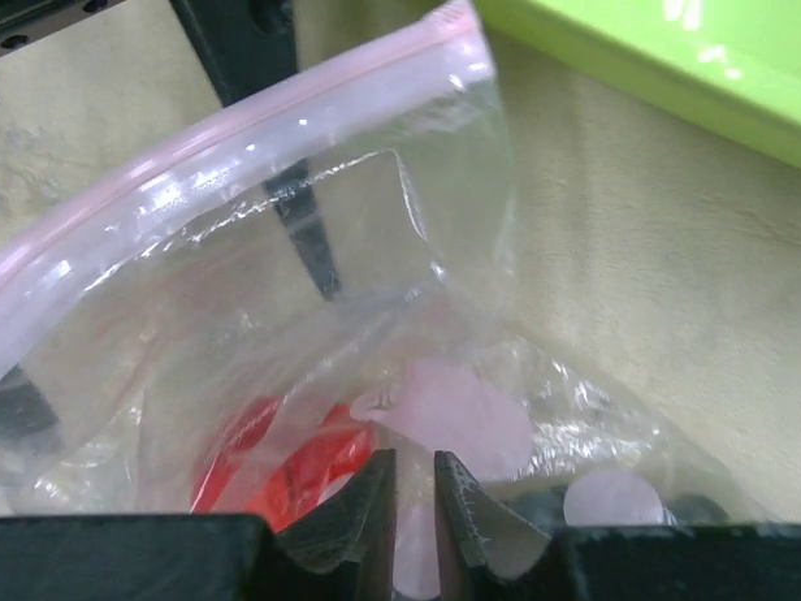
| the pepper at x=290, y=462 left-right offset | Left 0.04 m |
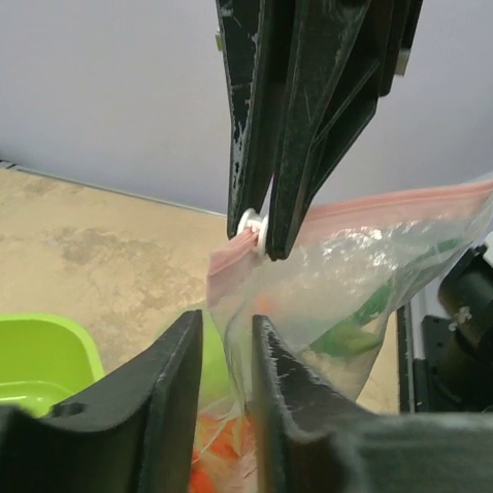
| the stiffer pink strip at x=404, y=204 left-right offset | Right 0.07 m |
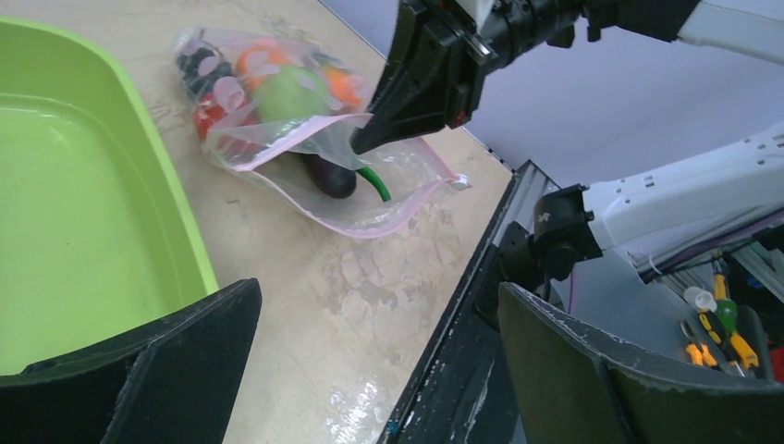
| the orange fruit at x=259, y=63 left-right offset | Left 0.13 m |
